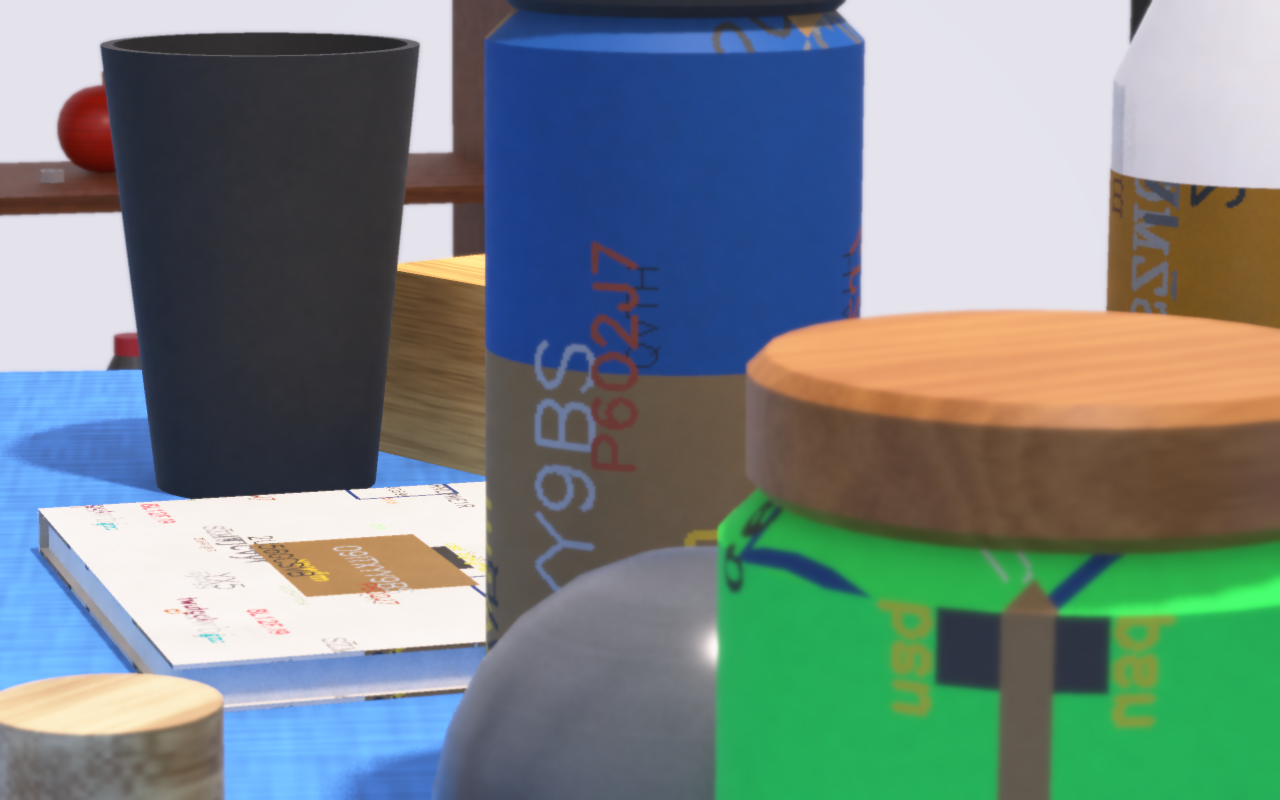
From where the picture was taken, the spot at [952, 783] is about 35.9 cm away.
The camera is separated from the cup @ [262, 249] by 85.2 cm.
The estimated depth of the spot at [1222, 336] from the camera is 39.8 cm.
